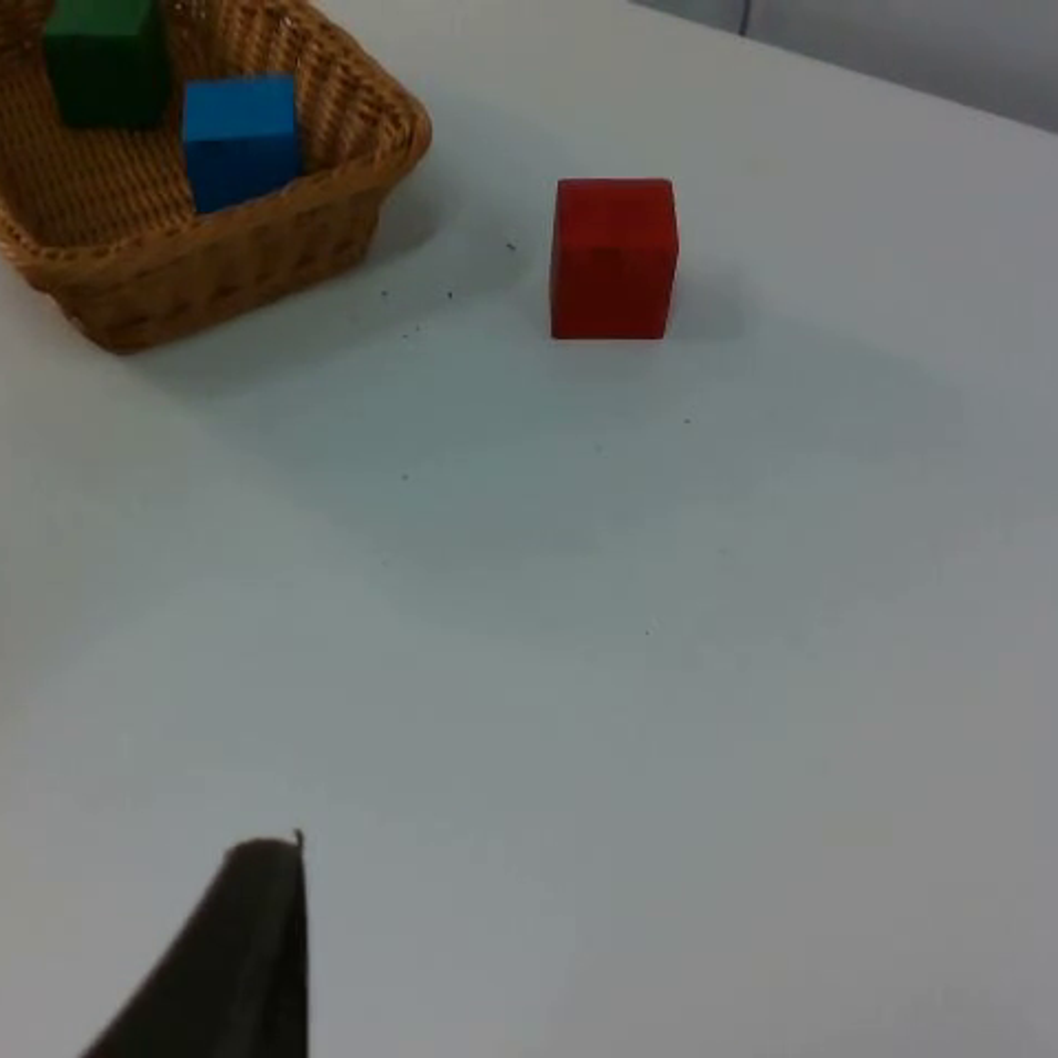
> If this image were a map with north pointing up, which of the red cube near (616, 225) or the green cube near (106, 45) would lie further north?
the green cube
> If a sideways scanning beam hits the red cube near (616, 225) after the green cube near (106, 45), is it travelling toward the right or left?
right
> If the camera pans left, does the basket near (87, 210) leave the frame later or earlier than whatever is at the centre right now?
later
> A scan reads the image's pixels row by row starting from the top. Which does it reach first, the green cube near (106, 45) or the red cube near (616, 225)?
the green cube
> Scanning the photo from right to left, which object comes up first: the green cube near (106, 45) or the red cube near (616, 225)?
the red cube
